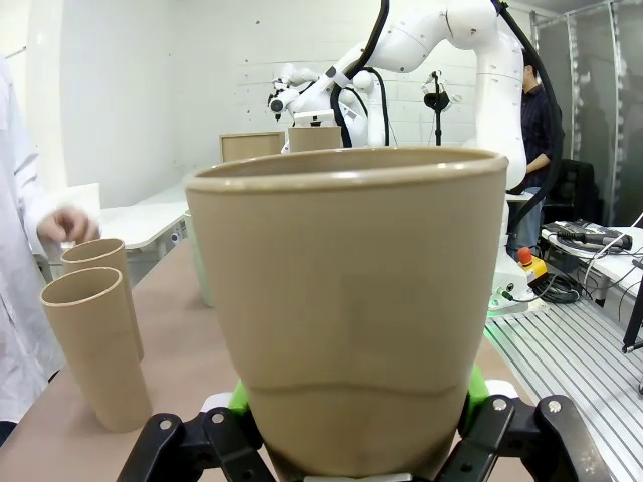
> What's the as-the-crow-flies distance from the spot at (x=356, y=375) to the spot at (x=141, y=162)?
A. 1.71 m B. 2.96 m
B
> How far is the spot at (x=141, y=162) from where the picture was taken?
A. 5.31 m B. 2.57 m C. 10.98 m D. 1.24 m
B
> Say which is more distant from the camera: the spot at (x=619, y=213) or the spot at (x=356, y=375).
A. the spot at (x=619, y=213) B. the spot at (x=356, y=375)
A
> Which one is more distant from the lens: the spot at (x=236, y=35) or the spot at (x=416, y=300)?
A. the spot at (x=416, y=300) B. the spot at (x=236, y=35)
B
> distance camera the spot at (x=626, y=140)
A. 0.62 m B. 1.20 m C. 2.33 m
C
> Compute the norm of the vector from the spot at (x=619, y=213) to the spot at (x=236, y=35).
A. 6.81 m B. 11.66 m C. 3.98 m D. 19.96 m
C
